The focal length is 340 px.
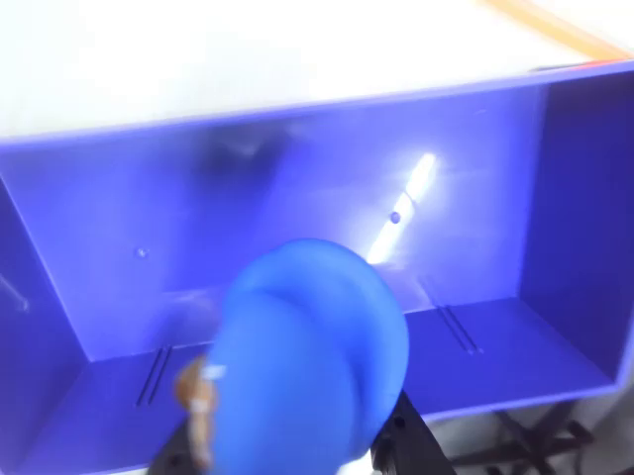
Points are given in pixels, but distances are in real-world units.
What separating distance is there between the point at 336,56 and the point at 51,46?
0.13 meters

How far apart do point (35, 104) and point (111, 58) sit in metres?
0.04

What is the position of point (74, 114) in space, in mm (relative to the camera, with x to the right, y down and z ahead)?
(-99, -67, 159)

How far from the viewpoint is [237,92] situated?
165 millimetres

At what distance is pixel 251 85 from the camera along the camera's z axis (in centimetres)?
16.5

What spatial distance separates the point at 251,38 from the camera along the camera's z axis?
16.3cm

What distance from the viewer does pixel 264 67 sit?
165 mm

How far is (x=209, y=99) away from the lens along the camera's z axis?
16.4cm

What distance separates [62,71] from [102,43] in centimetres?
2.2

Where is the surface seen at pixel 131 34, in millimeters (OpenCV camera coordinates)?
(-72, -103, 157)

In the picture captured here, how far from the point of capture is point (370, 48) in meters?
0.17

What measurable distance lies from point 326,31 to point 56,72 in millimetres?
126

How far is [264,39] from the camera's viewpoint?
163 millimetres

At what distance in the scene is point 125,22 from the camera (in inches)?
6.15

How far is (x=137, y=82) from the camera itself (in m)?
0.16

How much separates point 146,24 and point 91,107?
45 mm

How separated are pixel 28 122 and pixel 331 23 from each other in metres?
0.15

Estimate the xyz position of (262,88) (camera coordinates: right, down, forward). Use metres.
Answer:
(-0.013, -0.083, 0.166)
